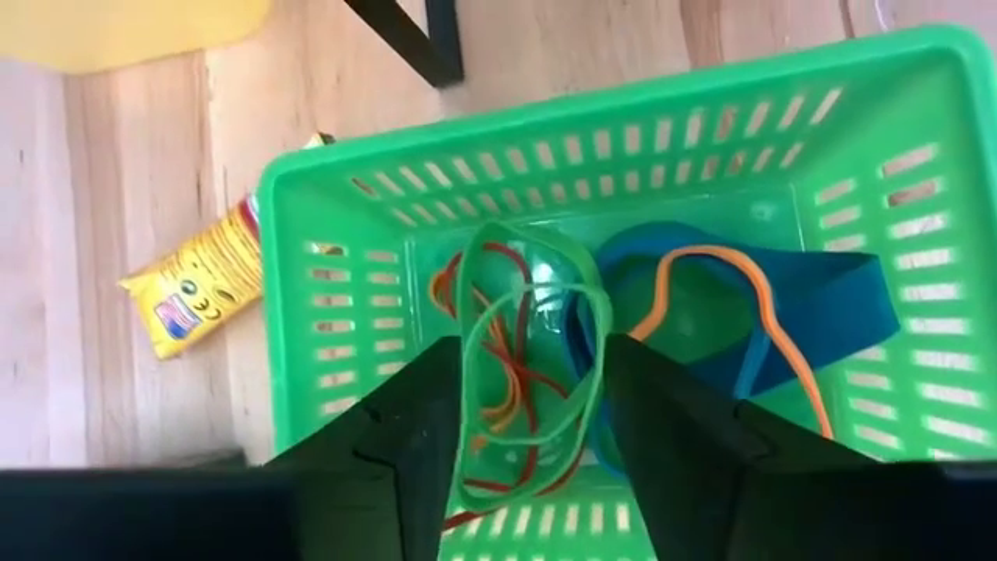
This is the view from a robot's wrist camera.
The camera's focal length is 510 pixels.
[request] To tow the yellow packet located at <198, 285> toward the nearer side edge of the picture, do you pull it left?
[reply] yes
[request] Is more or less of the yellow packet located at <198, 285> found on the photo's left half than on its right half?
[reply] more
